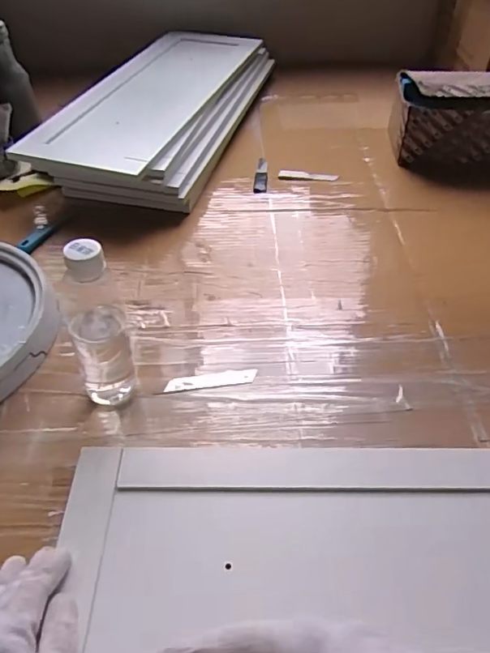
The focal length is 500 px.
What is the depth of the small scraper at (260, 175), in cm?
89.1
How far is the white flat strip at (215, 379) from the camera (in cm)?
56.0
